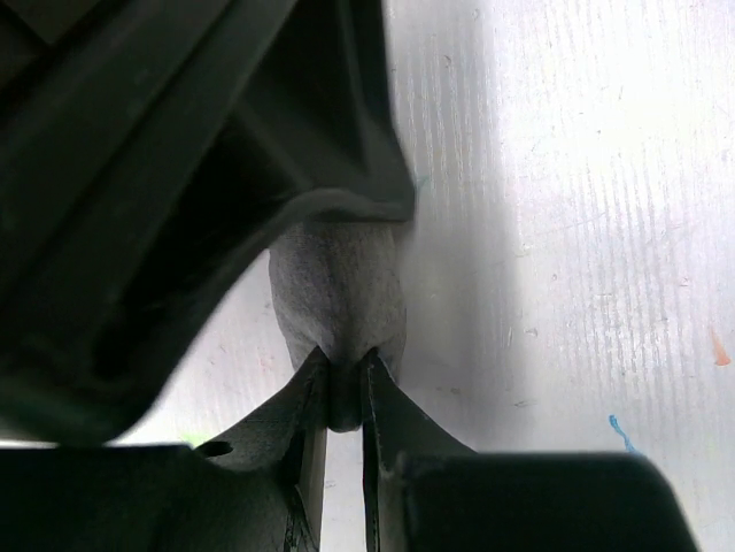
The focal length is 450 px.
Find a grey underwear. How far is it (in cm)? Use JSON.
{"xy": [339, 289], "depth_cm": 12.3}
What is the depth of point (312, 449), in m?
0.090
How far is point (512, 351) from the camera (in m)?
0.145
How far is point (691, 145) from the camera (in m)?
0.124
